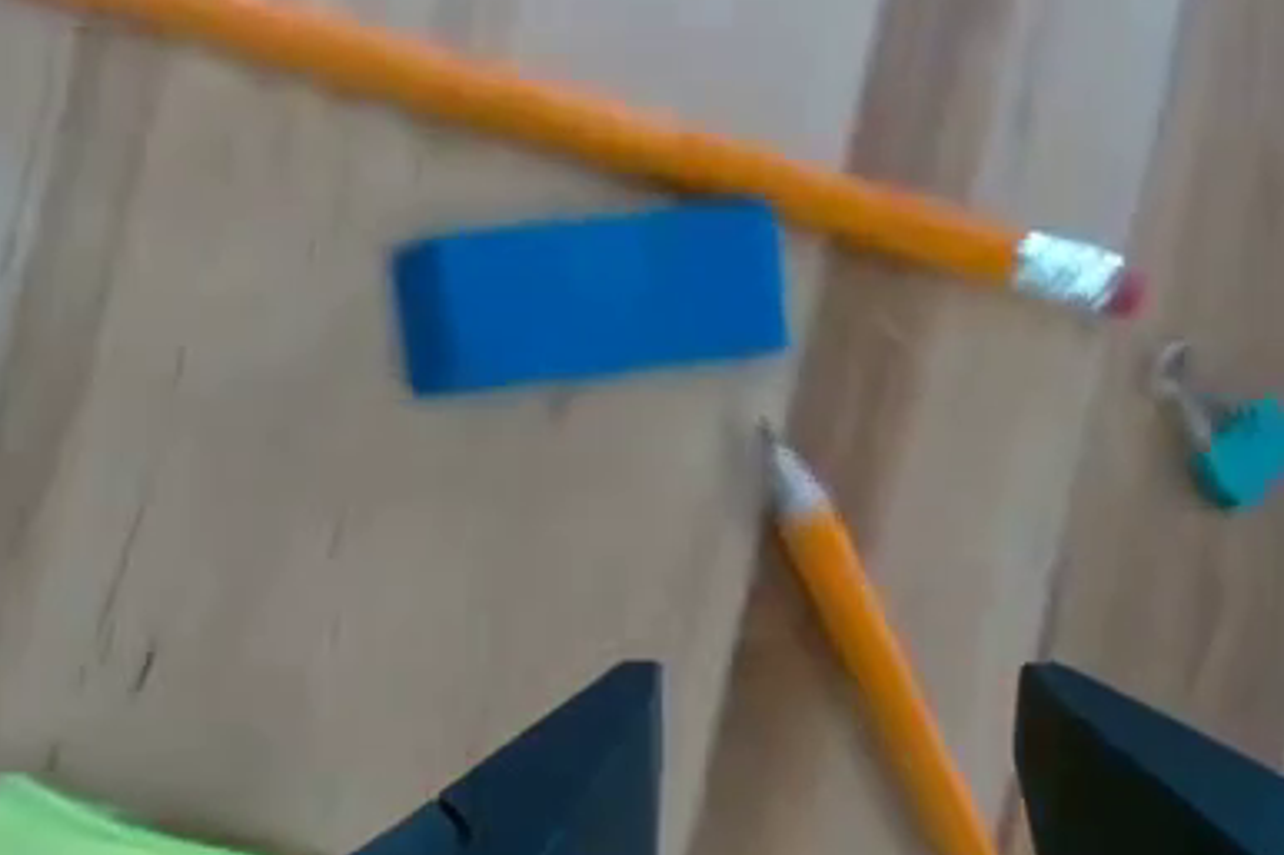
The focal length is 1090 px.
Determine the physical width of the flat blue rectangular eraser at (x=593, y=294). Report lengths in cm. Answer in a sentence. The flat blue rectangular eraser at (x=593, y=294) is approximately 2.0 cm in width.
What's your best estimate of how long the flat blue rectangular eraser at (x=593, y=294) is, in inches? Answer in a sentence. In the real world, the longest dimension of the flat blue rectangular eraser at (x=593, y=294) is about 2.0 in.
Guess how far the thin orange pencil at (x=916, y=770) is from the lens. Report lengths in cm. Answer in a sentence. Seen from the camera, the thin orange pencil at (x=916, y=770) lies at a depth of 15.0 cm.
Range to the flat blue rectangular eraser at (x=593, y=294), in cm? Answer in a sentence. From the viewpoint of this photo, the flat blue rectangular eraser at (x=593, y=294) is 13.7 cm away.
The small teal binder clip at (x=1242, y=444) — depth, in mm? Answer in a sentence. The small teal binder clip at (x=1242, y=444) is at a depth of 159 mm.
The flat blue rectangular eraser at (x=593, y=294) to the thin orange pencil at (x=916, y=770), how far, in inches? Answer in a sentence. Between the flat blue rectangular eraser at (x=593, y=294) and the thin orange pencil at (x=916, y=770), the distance is 3.0 in.
